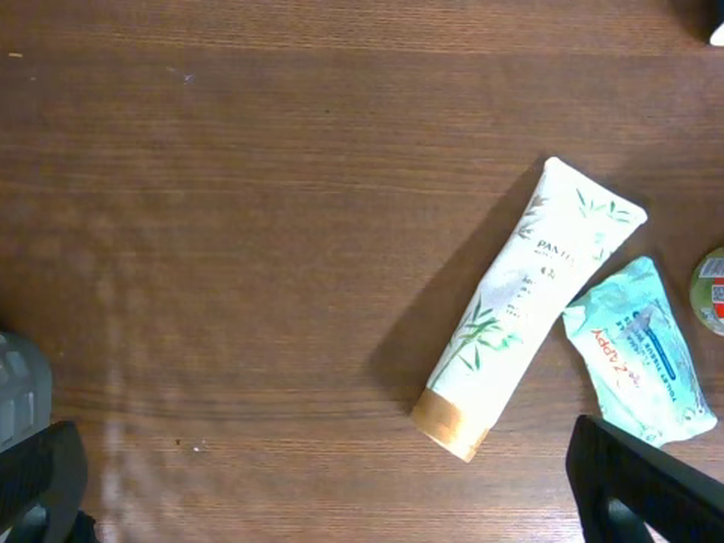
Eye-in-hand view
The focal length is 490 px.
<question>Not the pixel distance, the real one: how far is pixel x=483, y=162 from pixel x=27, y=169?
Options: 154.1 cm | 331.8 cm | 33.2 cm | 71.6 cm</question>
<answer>33.2 cm</answer>
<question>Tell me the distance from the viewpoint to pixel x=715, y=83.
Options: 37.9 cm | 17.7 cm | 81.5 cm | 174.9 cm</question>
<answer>37.9 cm</answer>
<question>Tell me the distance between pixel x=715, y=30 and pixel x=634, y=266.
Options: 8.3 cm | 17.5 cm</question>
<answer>17.5 cm</answer>
